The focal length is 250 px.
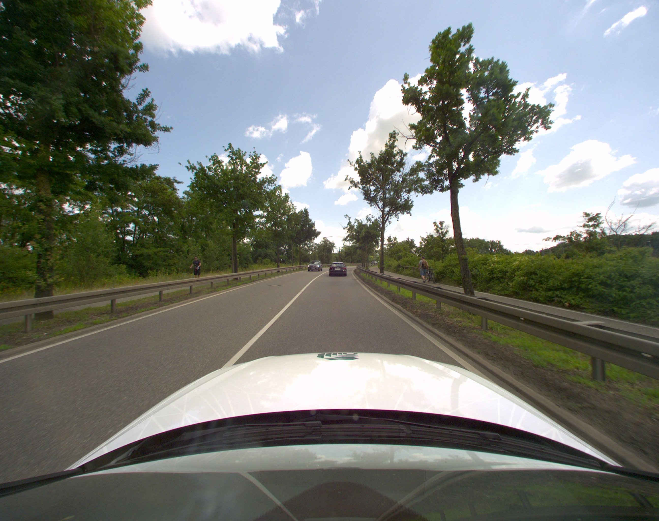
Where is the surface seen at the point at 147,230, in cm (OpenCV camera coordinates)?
(-2057, -312, 2724)

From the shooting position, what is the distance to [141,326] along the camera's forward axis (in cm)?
597

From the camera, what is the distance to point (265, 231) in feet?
96.1

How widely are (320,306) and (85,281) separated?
14.6 m

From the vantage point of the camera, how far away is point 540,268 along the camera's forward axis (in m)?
8.06

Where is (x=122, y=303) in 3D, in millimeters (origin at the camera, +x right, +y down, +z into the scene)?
(-7806, 1613, 9080)

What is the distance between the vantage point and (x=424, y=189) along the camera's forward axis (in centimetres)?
694

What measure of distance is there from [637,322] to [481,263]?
643 centimetres

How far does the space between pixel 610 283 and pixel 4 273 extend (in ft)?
79.8

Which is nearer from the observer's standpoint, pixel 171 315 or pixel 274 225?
pixel 171 315

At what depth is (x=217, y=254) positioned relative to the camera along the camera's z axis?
31241 mm

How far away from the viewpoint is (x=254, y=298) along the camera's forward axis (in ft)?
34.2

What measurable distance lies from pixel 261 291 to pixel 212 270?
1695 centimetres

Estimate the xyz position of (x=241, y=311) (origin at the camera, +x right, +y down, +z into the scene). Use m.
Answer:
(-2.89, 1.62, 7.72)

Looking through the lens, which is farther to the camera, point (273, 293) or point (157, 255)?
point (157, 255)

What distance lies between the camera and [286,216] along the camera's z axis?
3079 centimetres

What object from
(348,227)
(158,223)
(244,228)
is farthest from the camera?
(348,227)

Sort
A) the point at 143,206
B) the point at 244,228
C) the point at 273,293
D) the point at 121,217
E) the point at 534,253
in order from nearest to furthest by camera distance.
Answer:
the point at 534,253, the point at 273,293, the point at 244,228, the point at 121,217, the point at 143,206

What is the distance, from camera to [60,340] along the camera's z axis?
4922 millimetres

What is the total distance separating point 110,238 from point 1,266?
432 centimetres

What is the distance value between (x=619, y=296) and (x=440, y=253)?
16.2 meters

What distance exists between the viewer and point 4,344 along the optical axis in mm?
4518
